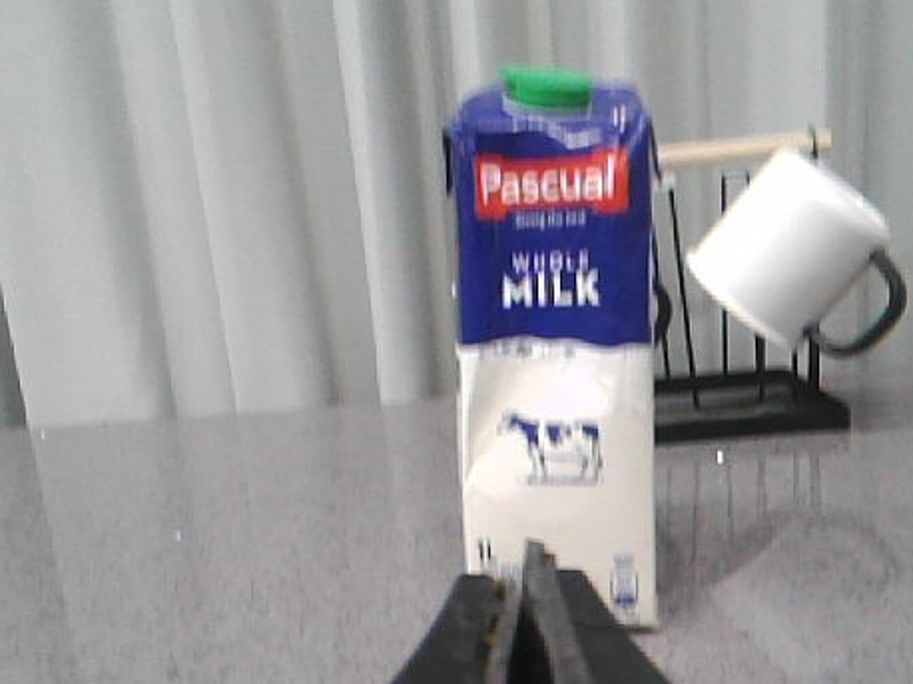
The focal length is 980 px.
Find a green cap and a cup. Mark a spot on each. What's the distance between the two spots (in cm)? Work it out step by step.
Green cap: at (545, 86), depth: about 34.1 cm
Cup: at (798, 236), depth: about 55.5 cm
Difference across the image: about 15.1 cm
Depth difference = 55.5 - 34.1 = 21.4 cm
Total distance = sqrt(difference across the image^2 + depth difference^2) = sqrt(15.1^2 + 21.4^2) = 26.2 cm
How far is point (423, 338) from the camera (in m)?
0.781
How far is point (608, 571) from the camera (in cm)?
36.9
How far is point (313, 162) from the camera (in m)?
0.757
